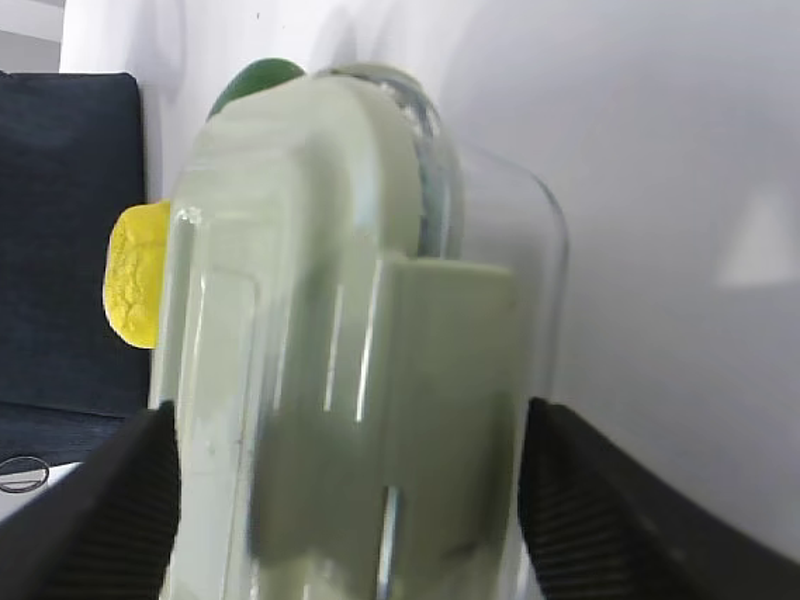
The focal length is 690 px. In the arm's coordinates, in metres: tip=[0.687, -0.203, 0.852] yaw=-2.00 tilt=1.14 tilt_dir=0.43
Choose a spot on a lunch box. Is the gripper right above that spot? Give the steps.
Lunch box: at (350, 371)
Going straight down, the gripper lands at: (346, 446)
Offset right in the image ≈ 0.013 m
Offset up in the image ≈ 0.012 m
Image right, in the arm's axes = (cos(yaw), sin(yaw)) = (cos(-2.00), sin(-2.00)) = (-0.416, -0.909)
Image up, in the arm's axes = (-sin(yaw), cos(yaw)) = (0.909, -0.416)
Move = offset right · image right + offset up · image up = 0.013 · (-0.416, -0.909) + 0.012 · (0.909, -0.416) = (0.006, -0.017) m
Goal = tip + move = (0.687, -0.203) + (0.006, -0.017) = (0.693, -0.220) m
Distance to move = √(0.006² + (-0.017)²) = 0.018 m
Lined up (within 0.02 m)? 0.018 < 0.02, so yes
